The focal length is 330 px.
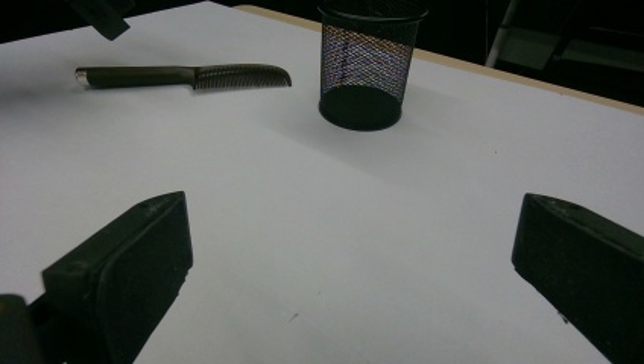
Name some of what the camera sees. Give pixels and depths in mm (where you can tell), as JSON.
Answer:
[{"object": "comb", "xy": [181, 75], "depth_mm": 355}, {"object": "black mesh cup", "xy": [369, 64]}]

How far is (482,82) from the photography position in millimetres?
392

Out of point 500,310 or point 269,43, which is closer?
point 500,310

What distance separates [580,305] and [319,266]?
5.49 inches

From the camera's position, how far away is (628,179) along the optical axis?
0.27m

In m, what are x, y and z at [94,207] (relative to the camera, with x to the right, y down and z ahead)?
(-0.154, 0.018, 0.224)

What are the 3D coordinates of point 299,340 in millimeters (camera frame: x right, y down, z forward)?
(-11, 79, 163)

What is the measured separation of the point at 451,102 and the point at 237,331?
30.7cm

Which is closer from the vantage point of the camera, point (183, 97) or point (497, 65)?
point (183, 97)

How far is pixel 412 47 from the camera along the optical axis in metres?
0.28

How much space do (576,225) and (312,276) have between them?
141 mm

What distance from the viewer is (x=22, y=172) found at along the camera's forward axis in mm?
246

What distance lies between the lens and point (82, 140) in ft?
0.92

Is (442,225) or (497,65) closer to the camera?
(442,225)

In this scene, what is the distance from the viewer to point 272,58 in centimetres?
42.6

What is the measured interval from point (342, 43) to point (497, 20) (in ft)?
5.52

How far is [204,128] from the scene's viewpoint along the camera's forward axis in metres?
0.30

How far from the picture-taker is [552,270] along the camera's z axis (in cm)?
7.7
